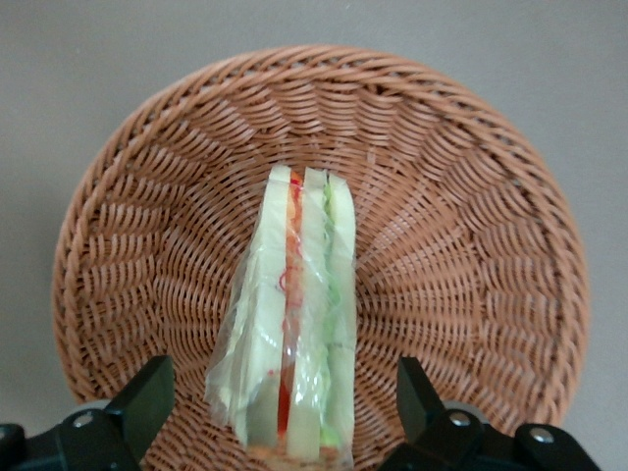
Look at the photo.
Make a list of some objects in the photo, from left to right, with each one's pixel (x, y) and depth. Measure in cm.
- wrapped sandwich: [281, 374]; 14.3 cm
- brown wicker basket: [470, 265]; 23.9 cm

